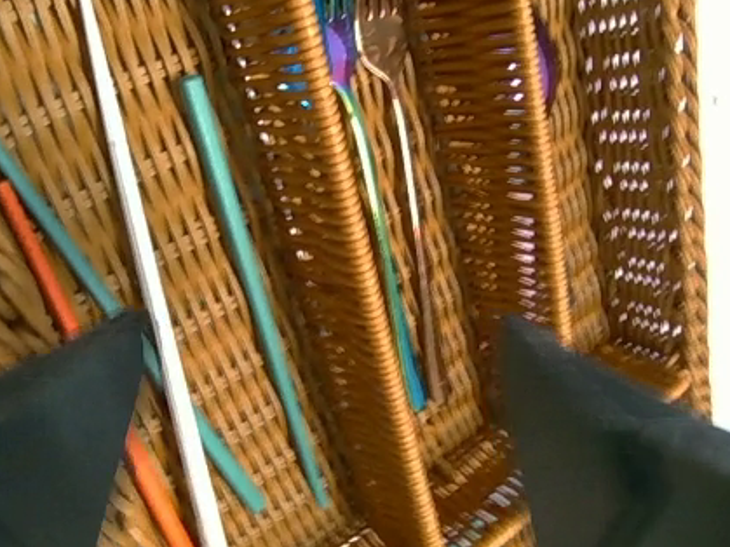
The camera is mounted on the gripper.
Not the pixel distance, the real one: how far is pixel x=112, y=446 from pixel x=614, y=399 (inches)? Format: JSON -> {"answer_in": 3.5}
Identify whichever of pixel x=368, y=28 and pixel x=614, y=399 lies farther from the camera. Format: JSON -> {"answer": "pixel x=368, y=28"}
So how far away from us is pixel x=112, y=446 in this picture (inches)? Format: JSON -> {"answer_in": 5.0}
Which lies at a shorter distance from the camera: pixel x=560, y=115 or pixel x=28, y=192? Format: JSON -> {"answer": "pixel x=28, y=192"}
